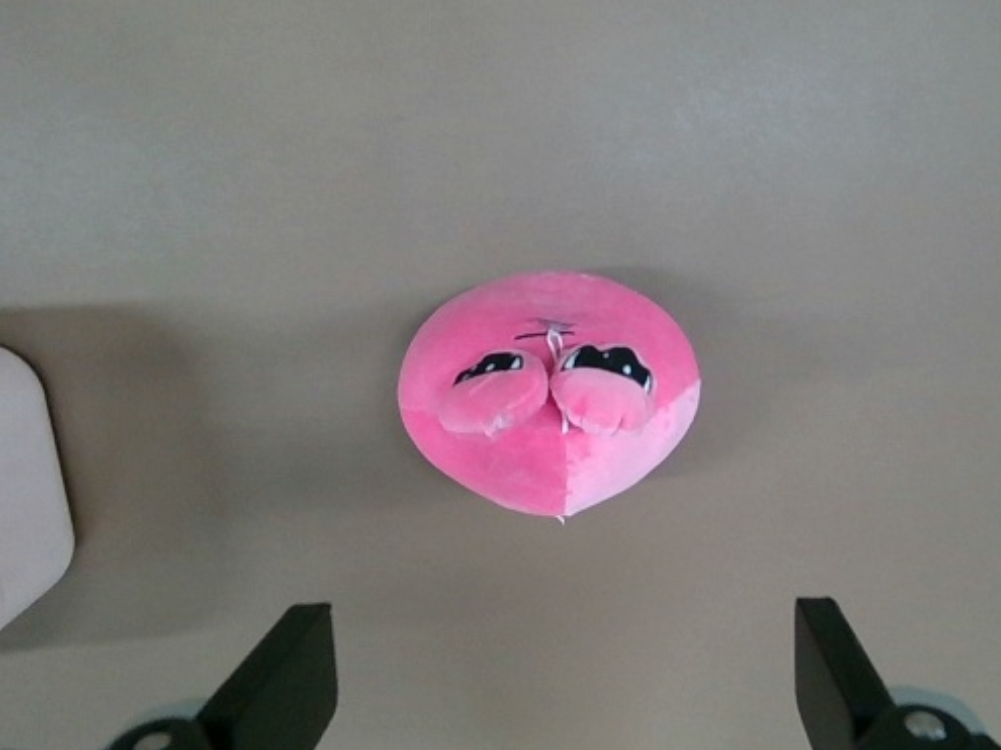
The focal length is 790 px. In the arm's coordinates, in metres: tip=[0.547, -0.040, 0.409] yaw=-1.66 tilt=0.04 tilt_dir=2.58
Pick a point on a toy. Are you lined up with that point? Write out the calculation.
Toy: pixel (555, 395)
Going straight down, the gripper lands at: (599, 376)
Error right in the image ≈ -0.023 m
Error up in the image ≈ -0.011 m
Image right, in the arm's axes = (cos(yaw), sin(yaw)) = (cos(-1.66), sin(-1.66)) = (-0.089, -0.996)
Image up, in the arm's axes = (-sin(yaw), cos(yaw)) = (0.996, -0.089)
Move = error right × image right + error up × image up = -0.023 × (-0.089, -0.996) + (-0.011) × (0.996, -0.089) = (-0.009, 0.024) m
Goal = tip + move = (0.547, -0.040) + (-0.009, 0.024) = (0.538, -0.016) m
Length of the move = √((-0.009)² + 0.024²) = 0.026 m
Lined up (within 0.02 m)? 0.026 ≥ 0.02, so no
